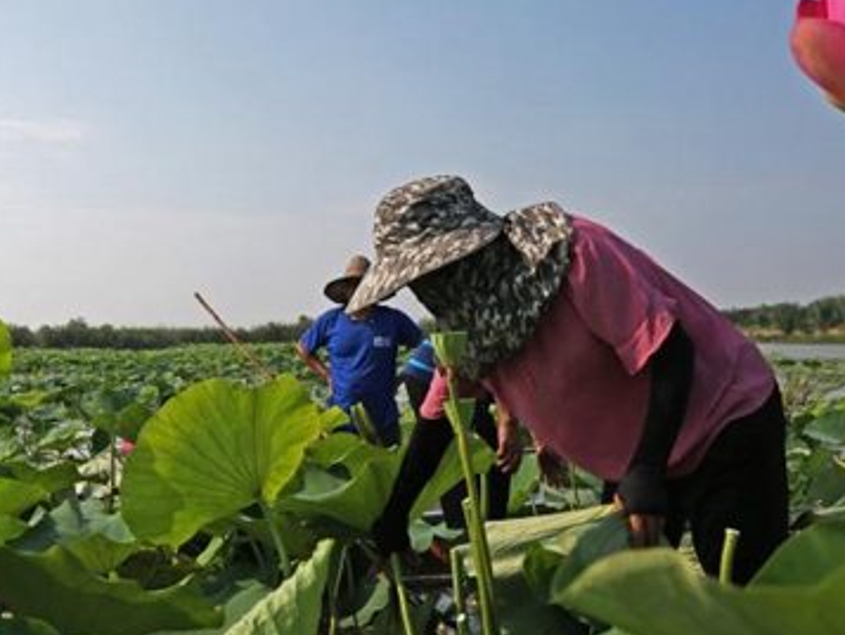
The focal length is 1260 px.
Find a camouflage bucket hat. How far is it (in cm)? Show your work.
Position in the image: (446, 233)
Edge pixels: (375, 249), (559, 209)
Apparent span = √((559 − 375)² + (249 − 209)²) = 188 px
Physical span ≈ 32.2 cm
Depth = focal length × physical span / apparent span = 1260 × 32.2 / 188 = 215.8 cm
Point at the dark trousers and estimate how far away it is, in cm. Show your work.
Position in the image: (734, 494)
Edge pixels: (701, 567), (779, 389)
Apparent span = √((779 − 701)² + (567 − 389)²) = 194 px
Physical span ≈ 33.3 cm
Depth = focal length × physical span / apparent span = 1260 × 33.3 / 194 = 216.3 cm
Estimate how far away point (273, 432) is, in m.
1.93
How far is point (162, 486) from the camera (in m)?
2.00
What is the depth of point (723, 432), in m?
2.11
